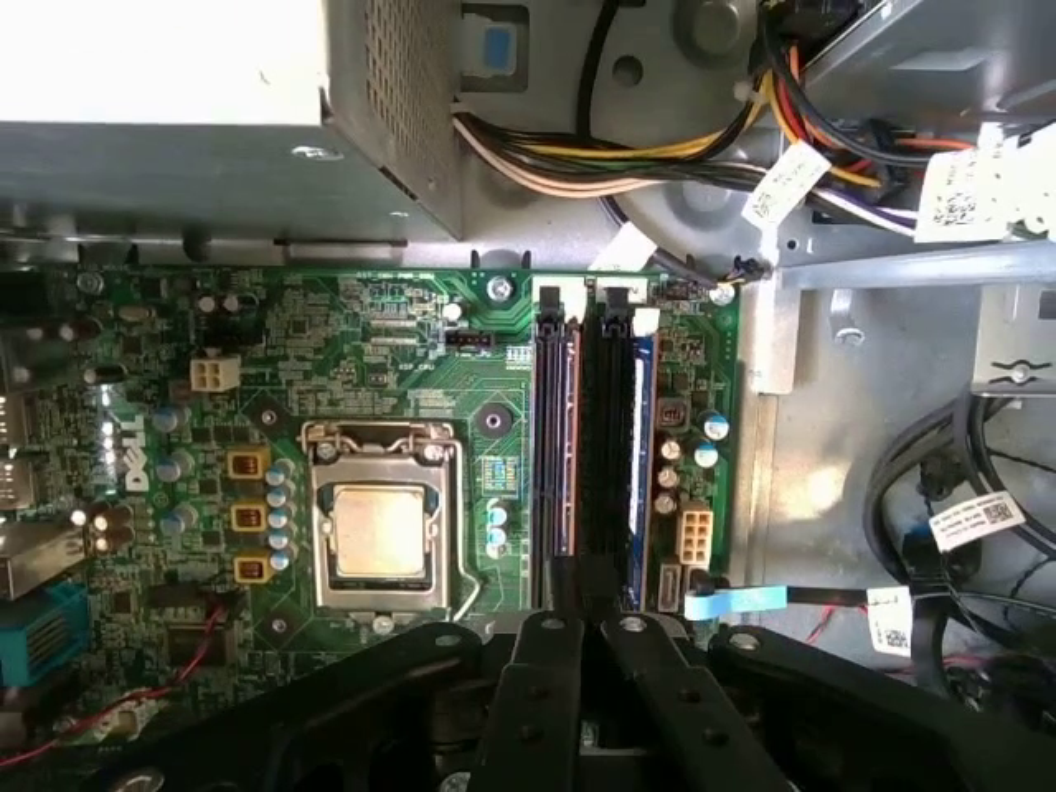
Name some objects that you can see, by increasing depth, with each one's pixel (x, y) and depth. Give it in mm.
black cable: [740, 122], 192 mm
yellow cable: [690, 147], 205 mm
black cable: [931, 617], 206 mm
black cable: [591, 63], 207 mm
black cable: [664, 259], 208 mm
black cable: [969, 411], 211 mm
green computer motherboard: [345, 454], 216 mm
black cable: [797, 594], 220 mm

